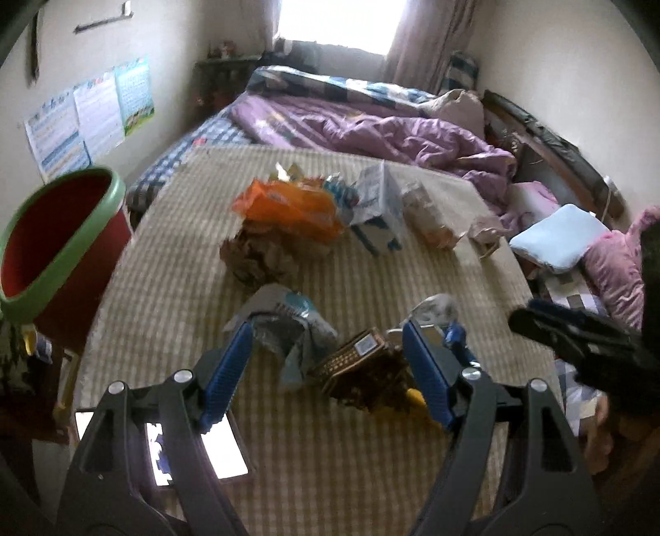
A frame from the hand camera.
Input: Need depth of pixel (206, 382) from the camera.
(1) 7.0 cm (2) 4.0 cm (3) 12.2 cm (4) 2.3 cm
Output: 1
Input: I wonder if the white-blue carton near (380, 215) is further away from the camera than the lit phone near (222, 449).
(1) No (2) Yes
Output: 2
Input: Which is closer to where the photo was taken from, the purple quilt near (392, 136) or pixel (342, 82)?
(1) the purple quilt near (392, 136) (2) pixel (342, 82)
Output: 1
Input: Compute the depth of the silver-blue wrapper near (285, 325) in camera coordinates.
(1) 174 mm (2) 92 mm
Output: 1
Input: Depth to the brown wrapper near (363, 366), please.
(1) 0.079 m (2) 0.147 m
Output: 2
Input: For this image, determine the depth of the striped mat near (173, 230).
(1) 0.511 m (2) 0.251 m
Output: 2
